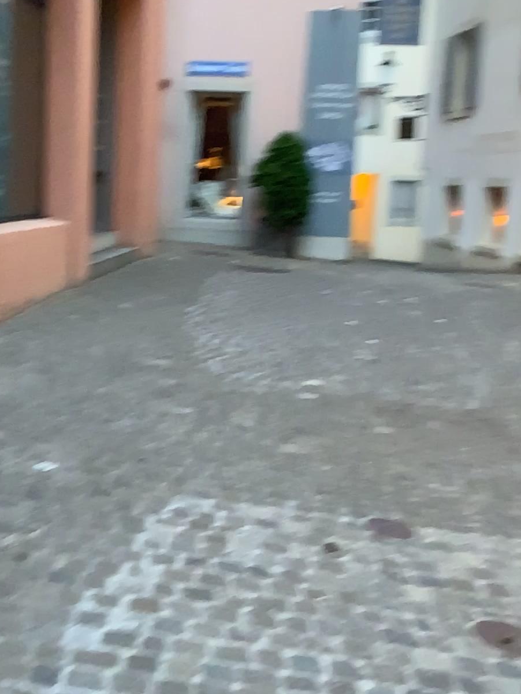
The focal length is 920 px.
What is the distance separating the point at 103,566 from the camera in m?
2.96

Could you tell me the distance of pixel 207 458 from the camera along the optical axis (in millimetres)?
4172

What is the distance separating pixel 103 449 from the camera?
13.4 ft

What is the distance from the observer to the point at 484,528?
12.4ft

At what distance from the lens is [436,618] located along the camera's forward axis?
117 inches

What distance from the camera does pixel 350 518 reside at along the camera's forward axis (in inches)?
145

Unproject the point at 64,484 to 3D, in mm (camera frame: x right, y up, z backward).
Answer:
(-768, -540, -3604)

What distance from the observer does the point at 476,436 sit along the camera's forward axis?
5.02 metres

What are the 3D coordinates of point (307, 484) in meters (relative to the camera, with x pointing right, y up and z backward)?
(0.20, -0.59, -4.00)

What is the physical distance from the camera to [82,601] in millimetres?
2716

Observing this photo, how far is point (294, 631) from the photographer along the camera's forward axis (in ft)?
9.01
